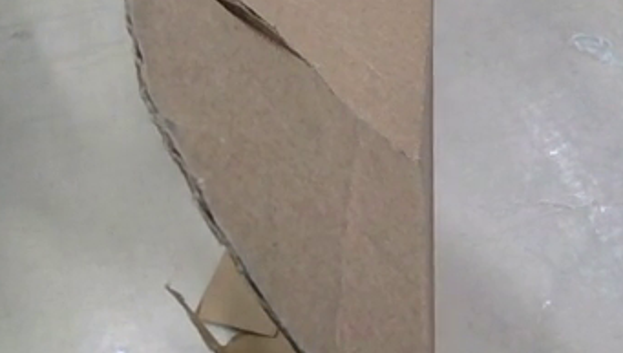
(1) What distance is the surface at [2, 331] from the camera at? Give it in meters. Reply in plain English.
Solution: Relative to the camera, the surface at [2, 331] sits at a depth of 0.410 meters.
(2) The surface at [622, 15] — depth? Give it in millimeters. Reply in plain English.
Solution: The surface at [622, 15] has a depth from the camera of 404 millimeters.
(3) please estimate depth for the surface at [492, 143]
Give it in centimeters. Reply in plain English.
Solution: In this image, the depth of the surface at [492, 143] is roughly 38.6 centimeters.
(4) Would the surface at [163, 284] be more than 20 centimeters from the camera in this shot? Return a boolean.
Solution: True
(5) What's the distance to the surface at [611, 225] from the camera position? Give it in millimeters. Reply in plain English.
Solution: Looking through the camera, the surface at [611, 225] is about 345 millimeters away.
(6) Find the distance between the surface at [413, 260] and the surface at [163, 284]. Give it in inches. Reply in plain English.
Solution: The actual distance between the surface at [413, 260] and the surface at [163, 284] is close to 12.2 inches.
